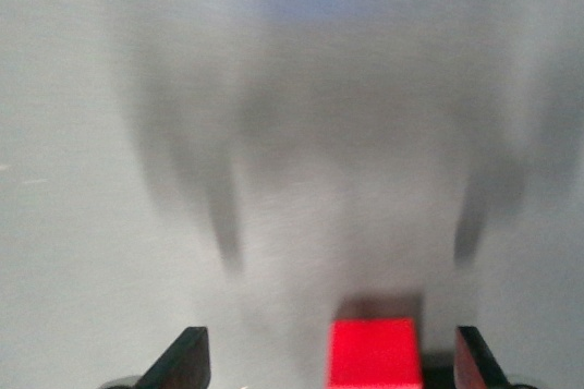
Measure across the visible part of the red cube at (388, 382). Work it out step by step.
True size ≈ 3.4 cm
Edge pixels: (327, 382), (422, 382)
Apparent size = 422 - 327 = 95 px
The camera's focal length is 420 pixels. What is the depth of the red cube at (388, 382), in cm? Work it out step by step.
Depth = focal length × true size / apparent size = 420 × 3.4 / 95 = 15.0 cm
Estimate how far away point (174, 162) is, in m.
0.149
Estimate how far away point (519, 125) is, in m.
0.149
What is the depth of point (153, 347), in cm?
18.6
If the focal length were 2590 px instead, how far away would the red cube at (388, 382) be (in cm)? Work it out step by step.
Depth = focal length × true size / apparent size = 2590 × 3.4 / 95 = 92.7 cm
